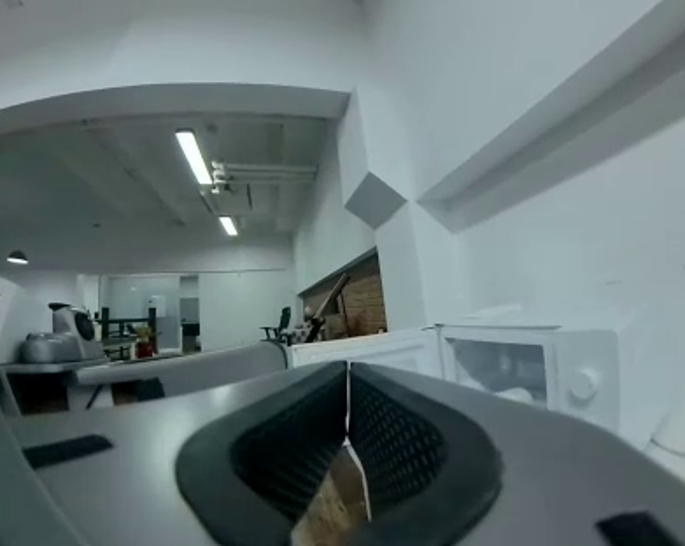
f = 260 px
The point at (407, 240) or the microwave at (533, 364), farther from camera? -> the point at (407, 240)
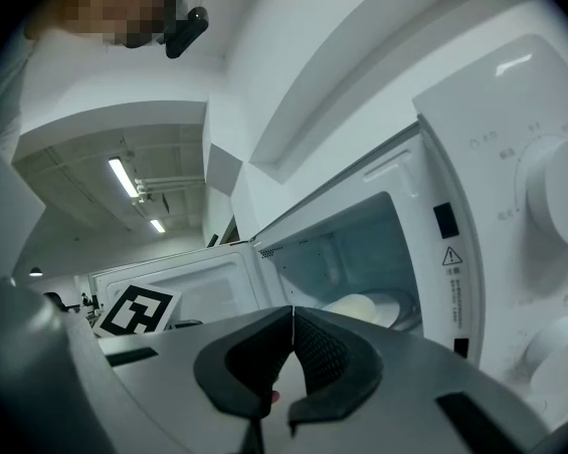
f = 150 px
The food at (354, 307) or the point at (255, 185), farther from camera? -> the point at (255, 185)
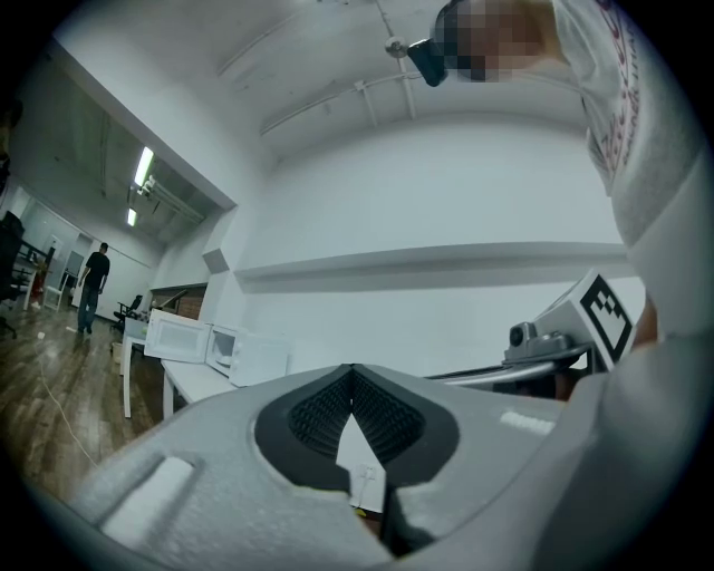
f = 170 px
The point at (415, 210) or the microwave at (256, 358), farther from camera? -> the point at (415, 210)
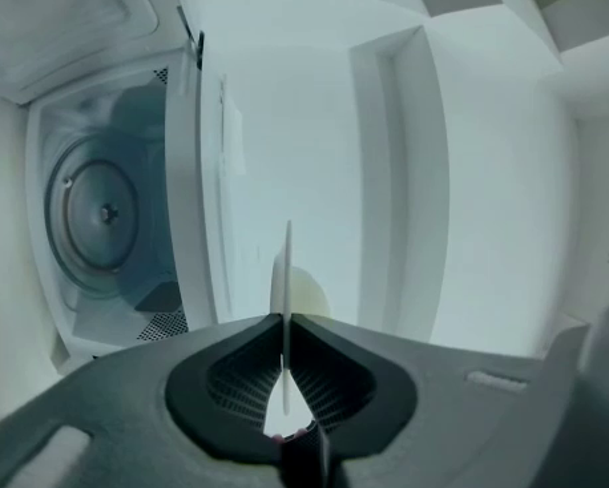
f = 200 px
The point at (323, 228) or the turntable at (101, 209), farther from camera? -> the point at (323, 228)
